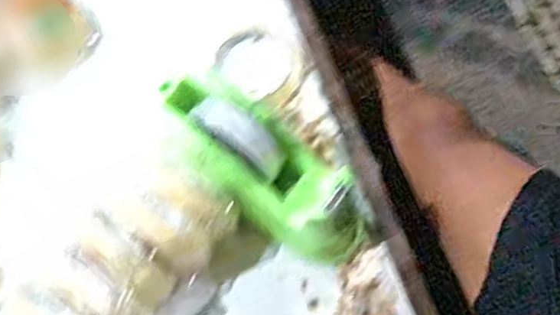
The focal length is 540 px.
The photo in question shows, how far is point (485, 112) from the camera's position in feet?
2.715

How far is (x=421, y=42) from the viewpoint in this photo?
2.907 feet

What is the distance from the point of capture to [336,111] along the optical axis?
0.528m

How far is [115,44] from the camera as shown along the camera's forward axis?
589mm

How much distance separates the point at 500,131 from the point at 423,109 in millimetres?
292

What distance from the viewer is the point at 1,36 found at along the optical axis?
54.0 cm

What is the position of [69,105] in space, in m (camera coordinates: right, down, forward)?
(-0.225, -0.055, 0.567)

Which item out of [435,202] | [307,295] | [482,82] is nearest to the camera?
[307,295]

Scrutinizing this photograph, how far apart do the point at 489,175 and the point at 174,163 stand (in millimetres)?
312

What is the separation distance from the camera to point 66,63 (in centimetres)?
57.1

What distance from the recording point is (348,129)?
521 mm

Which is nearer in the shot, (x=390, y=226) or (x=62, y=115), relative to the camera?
(x=390, y=226)

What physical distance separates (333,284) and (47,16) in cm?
40.1

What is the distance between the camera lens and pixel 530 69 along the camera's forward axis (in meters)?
0.830

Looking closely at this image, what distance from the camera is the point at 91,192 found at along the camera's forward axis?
56.2 cm

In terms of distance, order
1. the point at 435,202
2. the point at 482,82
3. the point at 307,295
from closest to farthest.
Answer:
the point at 307,295
the point at 435,202
the point at 482,82

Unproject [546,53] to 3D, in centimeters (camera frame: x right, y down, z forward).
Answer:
(40.1, -15.7, 81.9)

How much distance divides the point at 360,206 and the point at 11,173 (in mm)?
342

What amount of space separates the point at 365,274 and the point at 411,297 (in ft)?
0.141

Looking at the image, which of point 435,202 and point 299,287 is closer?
point 299,287

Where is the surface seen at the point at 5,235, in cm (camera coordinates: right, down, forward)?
(-26.1, 7.4, 50.2)

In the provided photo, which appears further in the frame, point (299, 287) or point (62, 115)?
point (62, 115)

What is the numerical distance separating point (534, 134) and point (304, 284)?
1.658ft
